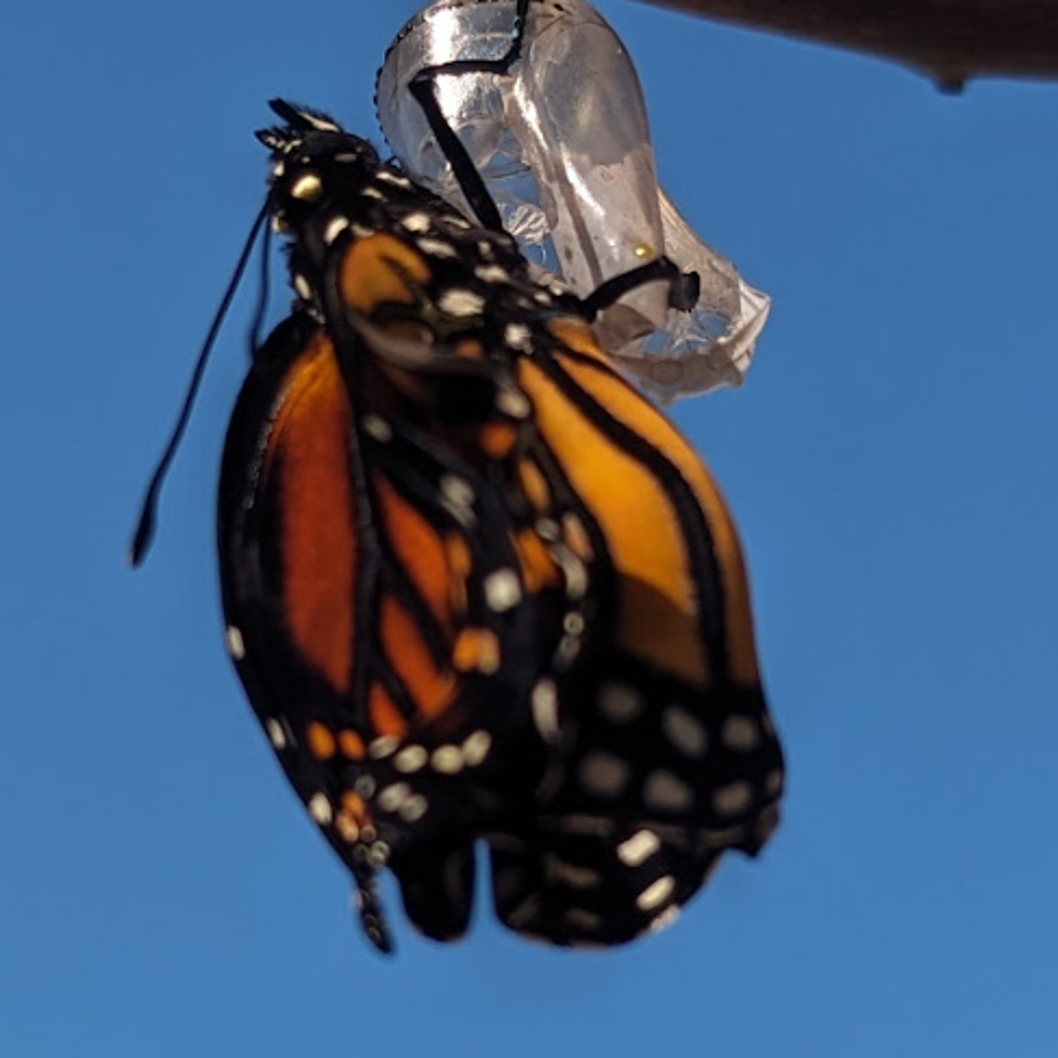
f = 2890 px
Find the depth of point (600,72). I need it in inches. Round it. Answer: It's roughly 6 inches from the lens.
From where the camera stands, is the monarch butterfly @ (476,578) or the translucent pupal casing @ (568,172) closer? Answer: The monarch butterfly is in front.
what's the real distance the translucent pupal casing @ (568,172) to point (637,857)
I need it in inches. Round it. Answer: Straight line: 2 inches.
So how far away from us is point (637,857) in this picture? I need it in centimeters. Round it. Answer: Somewhere near 11 centimeters.
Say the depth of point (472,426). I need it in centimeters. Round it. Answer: That's 12 centimeters.
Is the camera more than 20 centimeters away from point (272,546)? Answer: no
